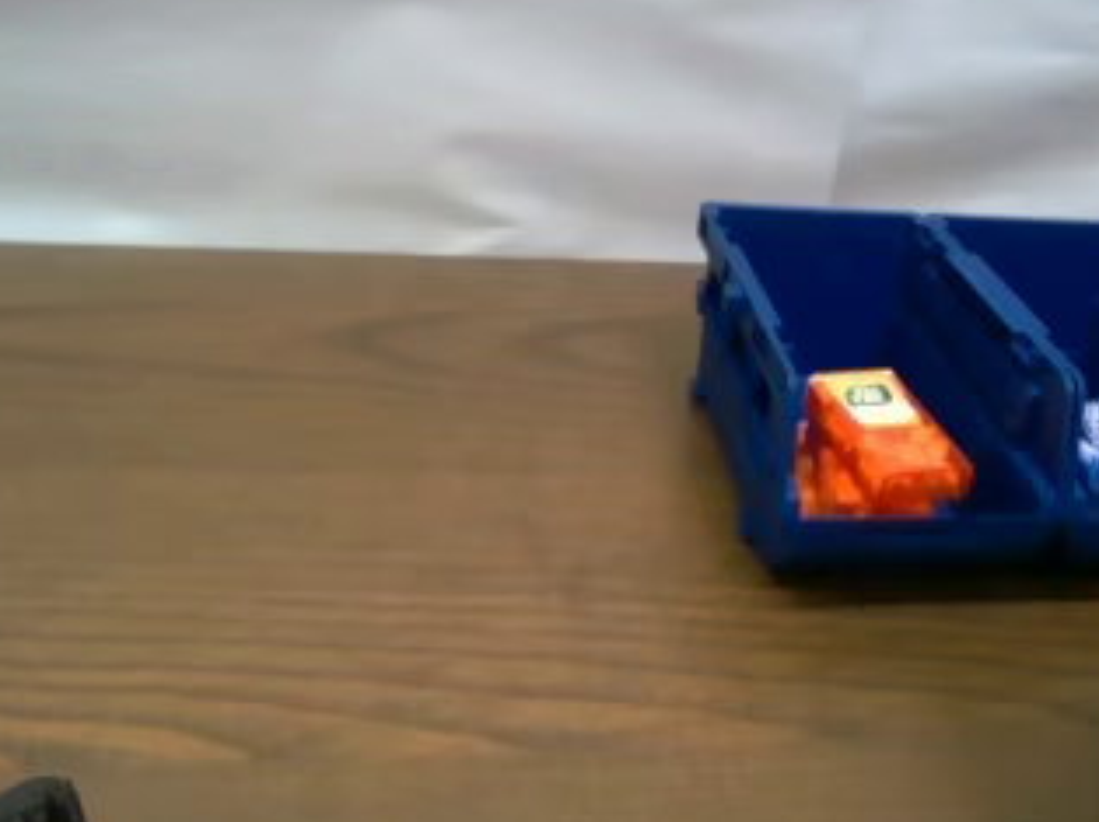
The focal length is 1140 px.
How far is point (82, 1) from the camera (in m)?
0.521
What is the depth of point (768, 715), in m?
0.346
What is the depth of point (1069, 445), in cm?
37.7
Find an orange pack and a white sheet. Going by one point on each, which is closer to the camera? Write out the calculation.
Orange pack: at (869, 424), depth ≈ 40.3 cm
White sheet: at (302, 29), depth ≈ 53.7 cm
Comparison: 40.3 < 53.7
Answer: orange pack
